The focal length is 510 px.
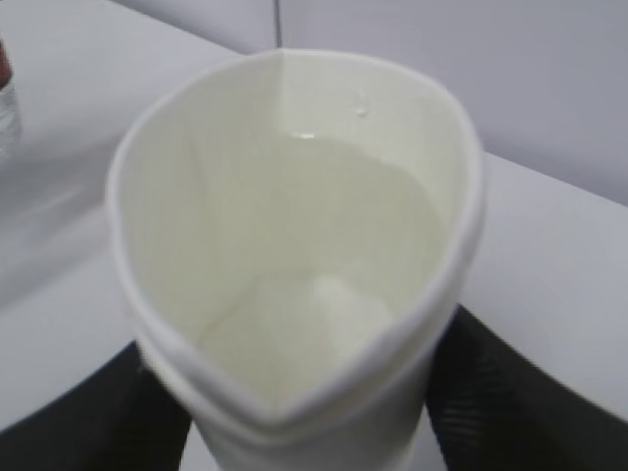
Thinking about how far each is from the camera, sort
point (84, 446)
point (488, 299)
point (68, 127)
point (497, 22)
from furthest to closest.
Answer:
point (68, 127) > point (497, 22) > point (488, 299) > point (84, 446)

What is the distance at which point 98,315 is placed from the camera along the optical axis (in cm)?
25.9

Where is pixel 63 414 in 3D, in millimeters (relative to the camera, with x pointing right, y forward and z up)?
(-36, 75, -26)

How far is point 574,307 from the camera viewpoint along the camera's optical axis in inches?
9.52

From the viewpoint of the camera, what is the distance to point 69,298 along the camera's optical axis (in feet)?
0.881

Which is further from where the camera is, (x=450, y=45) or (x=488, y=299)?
(x=450, y=45)

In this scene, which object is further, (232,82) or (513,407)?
(232,82)

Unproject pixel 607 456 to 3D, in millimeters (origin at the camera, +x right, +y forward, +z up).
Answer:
(35, 63, -27)

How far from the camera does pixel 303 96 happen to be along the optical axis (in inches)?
4.57

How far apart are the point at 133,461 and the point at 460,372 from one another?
0.057 meters

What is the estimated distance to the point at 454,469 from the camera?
0.102 meters

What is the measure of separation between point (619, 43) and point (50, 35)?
516 mm

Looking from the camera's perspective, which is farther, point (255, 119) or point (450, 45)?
point (450, 45)

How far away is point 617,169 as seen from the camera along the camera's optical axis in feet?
0.981

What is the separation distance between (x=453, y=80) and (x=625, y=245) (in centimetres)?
14.7

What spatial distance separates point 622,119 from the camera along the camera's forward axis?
11.02 inches

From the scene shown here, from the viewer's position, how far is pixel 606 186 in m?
0.309

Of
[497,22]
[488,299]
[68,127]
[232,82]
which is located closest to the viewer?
[232,82]

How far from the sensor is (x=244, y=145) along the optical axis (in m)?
0.120

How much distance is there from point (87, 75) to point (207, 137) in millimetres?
403

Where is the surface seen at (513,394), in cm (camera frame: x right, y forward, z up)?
(3.0, 7.9, -2.4)

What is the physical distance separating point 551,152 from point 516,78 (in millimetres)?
52

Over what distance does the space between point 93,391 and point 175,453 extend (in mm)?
28
